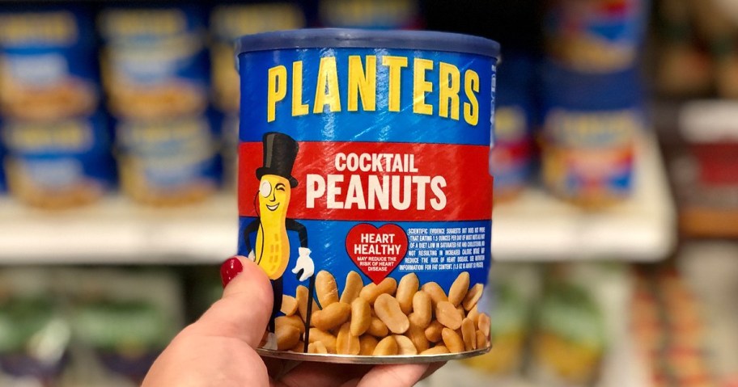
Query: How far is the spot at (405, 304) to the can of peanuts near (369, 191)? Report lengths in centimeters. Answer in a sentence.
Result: The distance of the spot at (405, 304) from the can of peanuts near (369, 191) is about 5 centimeters.
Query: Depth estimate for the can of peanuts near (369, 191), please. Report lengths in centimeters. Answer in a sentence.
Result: The can of peanuts near (369, 191) sits 45 centimeters from the camera.
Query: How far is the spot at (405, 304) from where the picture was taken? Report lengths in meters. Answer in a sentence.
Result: From the viewpoint of this photo, the spot at (405, 304) is 0.45 meters away.
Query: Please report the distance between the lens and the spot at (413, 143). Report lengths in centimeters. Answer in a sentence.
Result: The camera is separated from the spot at (413, 143) by 45 centimeters.
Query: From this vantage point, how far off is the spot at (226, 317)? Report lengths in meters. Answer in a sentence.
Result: The spot at (226, 317) is at a depth of 0.46 meters.
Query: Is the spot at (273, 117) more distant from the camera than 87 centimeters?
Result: No
